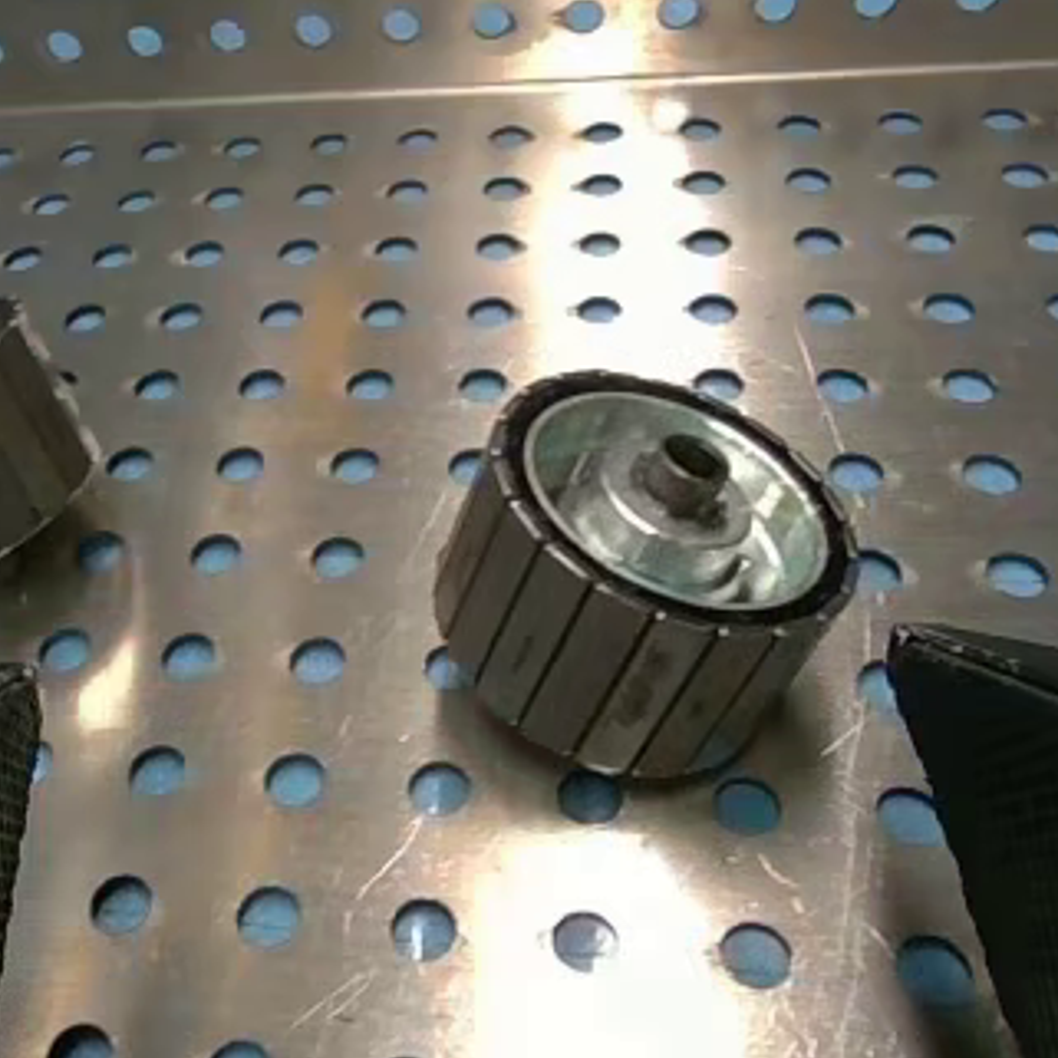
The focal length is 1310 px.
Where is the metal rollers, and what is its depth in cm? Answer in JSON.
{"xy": [647, 571], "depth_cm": 11.8}
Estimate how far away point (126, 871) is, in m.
0.130
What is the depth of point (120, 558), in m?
0.159
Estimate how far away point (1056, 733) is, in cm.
8.3
